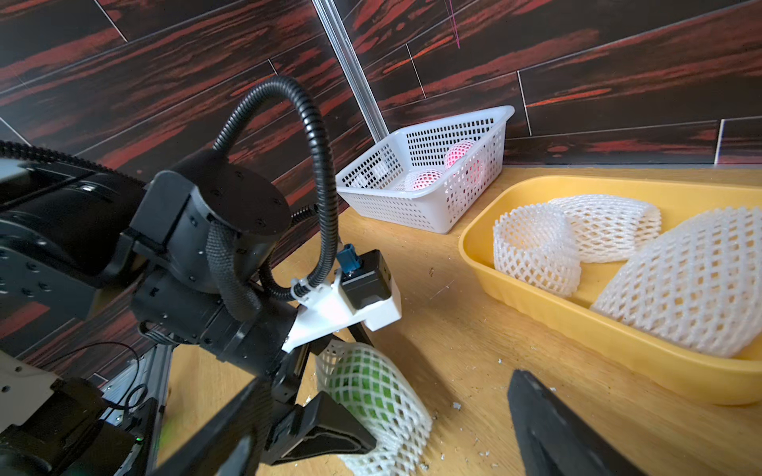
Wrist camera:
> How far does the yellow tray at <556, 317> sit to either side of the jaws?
right 14.5 centimetres
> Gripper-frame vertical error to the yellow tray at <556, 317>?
down 7.3 centimetres
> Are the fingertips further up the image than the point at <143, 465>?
yes
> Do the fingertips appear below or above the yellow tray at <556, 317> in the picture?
below
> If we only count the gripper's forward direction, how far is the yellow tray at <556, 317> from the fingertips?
11.4 centimetres
